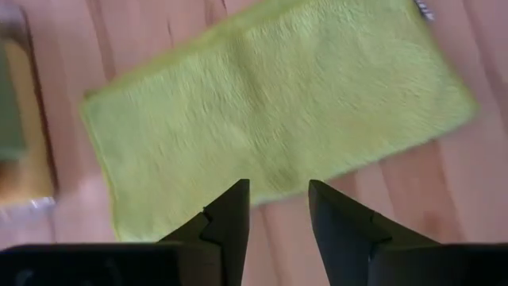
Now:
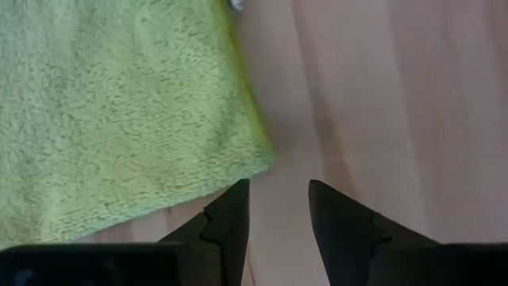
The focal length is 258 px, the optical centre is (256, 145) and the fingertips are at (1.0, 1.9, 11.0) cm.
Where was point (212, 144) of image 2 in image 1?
[433, 107]
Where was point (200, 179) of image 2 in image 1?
[426, 130]
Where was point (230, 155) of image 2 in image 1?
[449, 112]
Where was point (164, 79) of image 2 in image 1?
[383, 69]
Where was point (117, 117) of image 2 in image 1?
[348, 97]
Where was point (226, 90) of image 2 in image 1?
[438, 71]
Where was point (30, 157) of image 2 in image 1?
[289, 129]
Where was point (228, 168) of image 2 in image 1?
[448, 120]
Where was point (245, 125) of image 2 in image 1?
[457, 93]
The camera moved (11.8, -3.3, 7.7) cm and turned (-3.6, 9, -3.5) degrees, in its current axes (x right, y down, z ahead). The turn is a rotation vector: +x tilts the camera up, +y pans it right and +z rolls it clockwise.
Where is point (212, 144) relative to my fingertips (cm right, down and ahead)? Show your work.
In image 1: (433, 107)
Lens distortion: small
Without the rotation = (433, 107) rotated by (3.6, -9, 3.5) degrees = (382, 103)
Shift in x = 382 - 212 = 170 px
Pixels from centre = 382 - 256 = 126 px
Depth = (focal length * move right - pixels from centre * move ahead) / shift = (258 * 11.8 - 126 * 7.7) / 170 = (3044.4 - 970.2) / 170 = 2074.2 / 170 = 12.2 cm
Right of the camera = (x - centre x) * depth / focal length = (212 - 256) * 12.2 / 258 = -2.1 cm
Down from the camera = (y - centre y) * depth / focal length = (144 - 145) * 12.2 / 258 = 0.0 cm
From the fingertips = (right, down, depth) - fingertips = (-2.1, 0.0, 12.2) - (1.0, 1.9, 11.0) = (-3.1, -1.9, 1.2) cm
Between the fingers? no
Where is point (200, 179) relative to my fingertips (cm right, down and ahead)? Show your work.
In image 1: (426, 130)
Lens distortion: small
Without the rotation = (426, 130) rotated by (3.6, -9, 3.5) degrees = (375, 124)
Shift in x = 375 - 200 = 175 px
Pixels from centre = 375 - 256 = 119 px
Depth = (focal length * move right - pixels from centre * move ahead) / shift = (258 * 11.8 - 119 * 7.7) / 175 = (3044.4 - 916.3) / 175 = 2128.1 / 175 = 12.2 cm
Right of the camera = (x - centre x) * depth / focal length = (200 - 256) * 12.2 / 258 = -2.6 cm
Down from the camera = (y - centre y) * depth / focal length = (179 - 145) * 12.2 / 258 = 1.6 cm
From the fingertips = (right, down, depth) - fingertips = (-2.6, 1.6, 12.2) - (1.0, 1.9, 11.0) = (-3.6, -0.3, 1.2) cm
Between the fingers? maybe
